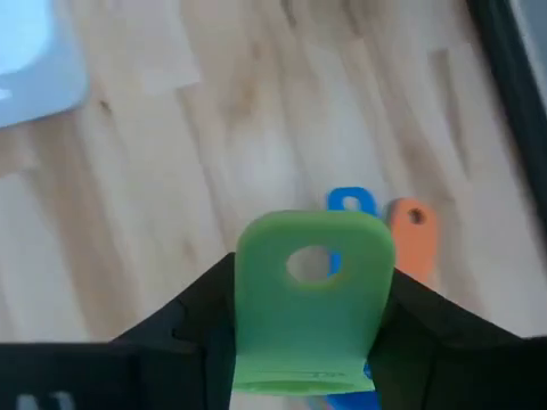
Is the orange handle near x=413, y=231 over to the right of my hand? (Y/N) Y
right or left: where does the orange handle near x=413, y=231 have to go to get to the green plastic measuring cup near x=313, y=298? left
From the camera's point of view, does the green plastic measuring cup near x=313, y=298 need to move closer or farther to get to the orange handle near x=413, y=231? farther
